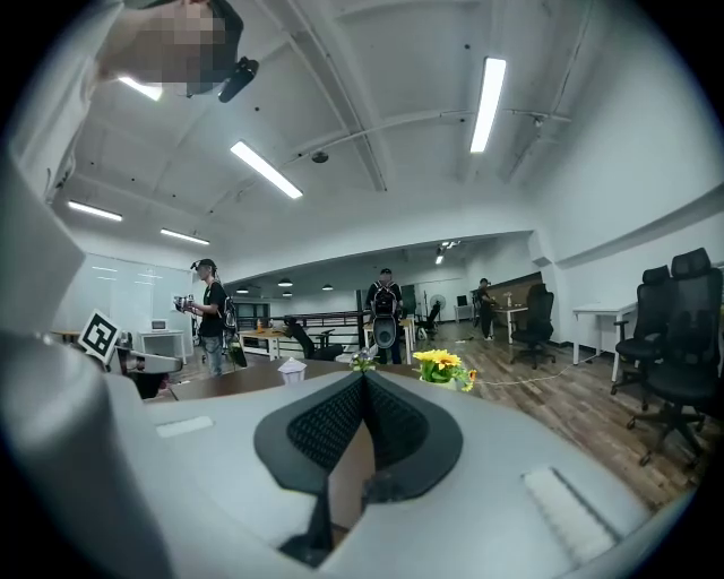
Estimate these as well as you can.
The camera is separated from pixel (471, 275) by 4541 millimetres.
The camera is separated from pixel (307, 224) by 3632 millimetres.
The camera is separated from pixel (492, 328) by 3786 millimetres.
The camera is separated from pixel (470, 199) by 2574 millimetres.
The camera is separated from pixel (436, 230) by 2744 millimetres.
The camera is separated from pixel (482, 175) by 2475 millimetres.
